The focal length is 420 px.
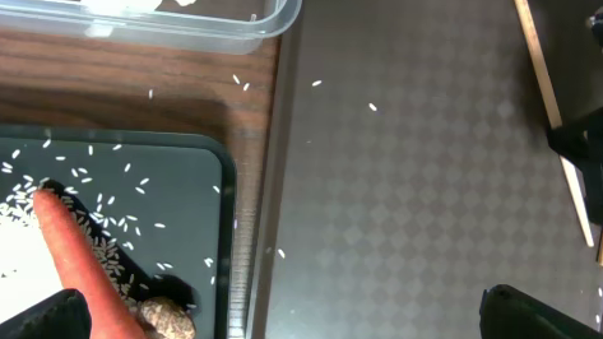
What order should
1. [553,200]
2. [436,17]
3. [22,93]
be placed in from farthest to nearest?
[553,200], [436,17], [22,93]

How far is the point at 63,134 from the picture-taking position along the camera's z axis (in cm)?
26.8

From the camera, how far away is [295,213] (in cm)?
29.8

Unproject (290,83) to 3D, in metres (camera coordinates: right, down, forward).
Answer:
(-0.008, -0.061, 0.291)

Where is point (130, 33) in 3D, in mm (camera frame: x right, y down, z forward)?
(-112, -89, 266)

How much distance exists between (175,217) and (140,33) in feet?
0.409

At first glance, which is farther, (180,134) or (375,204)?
(375,204)

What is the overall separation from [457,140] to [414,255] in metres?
0.092

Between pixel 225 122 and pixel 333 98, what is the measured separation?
0.079 meters

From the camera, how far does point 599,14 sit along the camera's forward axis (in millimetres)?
239

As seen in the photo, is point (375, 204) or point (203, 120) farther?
point (375, 204)

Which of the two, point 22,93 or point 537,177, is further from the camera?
point 537,177

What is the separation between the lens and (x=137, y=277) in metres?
0.283

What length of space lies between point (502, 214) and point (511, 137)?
0.197ft

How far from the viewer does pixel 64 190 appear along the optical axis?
27.1 centimetres

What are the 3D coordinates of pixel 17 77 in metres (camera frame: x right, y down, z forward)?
(-0.188, -0.061, 0.264)

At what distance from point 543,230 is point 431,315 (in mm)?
112

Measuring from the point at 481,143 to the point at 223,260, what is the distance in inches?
8.27

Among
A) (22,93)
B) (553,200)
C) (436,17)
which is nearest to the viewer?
(22,93)

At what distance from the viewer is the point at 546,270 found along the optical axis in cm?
33.3

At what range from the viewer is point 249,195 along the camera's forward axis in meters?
0.294

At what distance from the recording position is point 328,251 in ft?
0.996

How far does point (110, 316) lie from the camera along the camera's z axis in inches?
9.63
